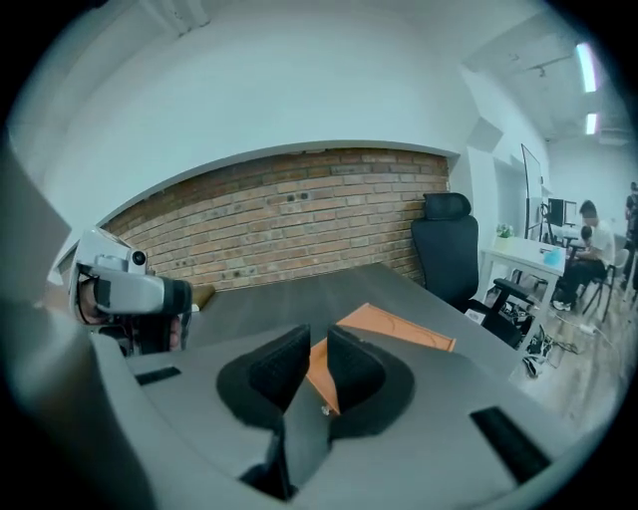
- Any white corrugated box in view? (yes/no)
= no
